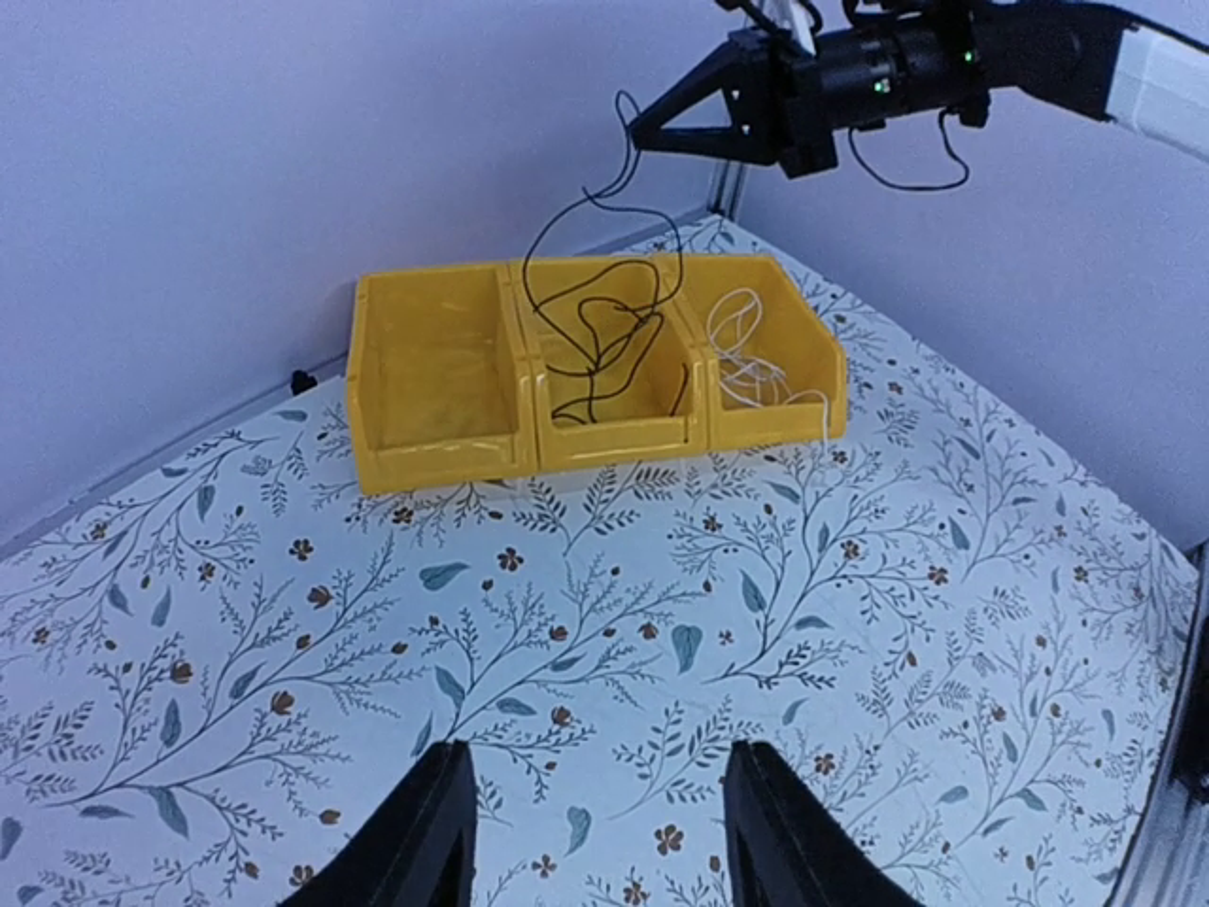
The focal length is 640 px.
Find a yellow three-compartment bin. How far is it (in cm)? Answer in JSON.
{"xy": [467, 392], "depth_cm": 50.2}
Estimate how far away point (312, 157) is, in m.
0.409
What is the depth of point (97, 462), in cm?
41.3
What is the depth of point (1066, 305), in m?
0.528
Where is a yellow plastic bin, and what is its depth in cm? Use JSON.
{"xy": [439, 367], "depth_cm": 51.6}
